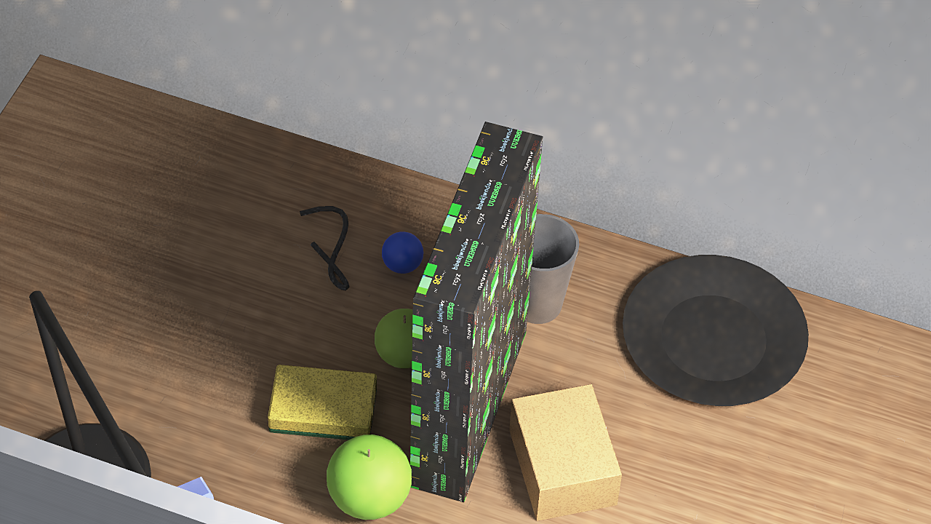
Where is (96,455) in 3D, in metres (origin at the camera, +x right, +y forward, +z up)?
(-0.352, 2.156, -0.185)

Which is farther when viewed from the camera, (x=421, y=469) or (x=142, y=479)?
(x=421, y=469)

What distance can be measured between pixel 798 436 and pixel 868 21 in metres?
1.32

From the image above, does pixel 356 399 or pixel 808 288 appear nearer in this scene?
pixel 356 399

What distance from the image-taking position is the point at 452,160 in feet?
10.50

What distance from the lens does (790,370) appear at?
2240mm

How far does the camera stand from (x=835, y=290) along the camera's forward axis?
3080mm

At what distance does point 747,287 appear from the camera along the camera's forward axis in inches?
90.90

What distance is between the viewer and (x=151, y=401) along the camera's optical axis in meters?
2.22

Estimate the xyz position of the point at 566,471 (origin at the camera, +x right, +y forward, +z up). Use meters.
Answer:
(0.095, 2.116, -0.196)

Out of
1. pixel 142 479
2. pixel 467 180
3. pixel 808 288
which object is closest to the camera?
pixel 142 479

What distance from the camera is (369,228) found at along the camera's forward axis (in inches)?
92.70

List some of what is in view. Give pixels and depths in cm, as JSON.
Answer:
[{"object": "ball", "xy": [402, 252], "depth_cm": 228.9}, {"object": "cup", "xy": [550, 267], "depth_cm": 228.9}]

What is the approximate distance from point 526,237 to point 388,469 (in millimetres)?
250

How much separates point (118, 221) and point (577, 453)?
563 millimetres

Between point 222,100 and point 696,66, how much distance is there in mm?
694

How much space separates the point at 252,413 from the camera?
2212 millimetres

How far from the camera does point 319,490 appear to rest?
2162mm
